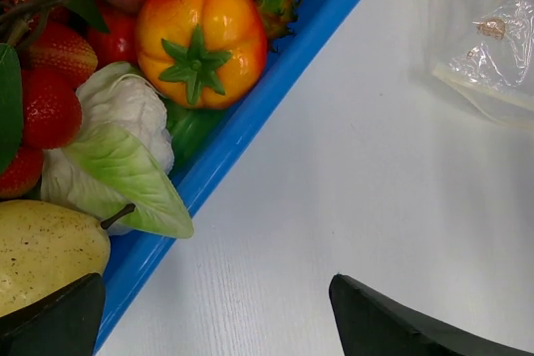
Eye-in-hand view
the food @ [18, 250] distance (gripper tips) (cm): 10
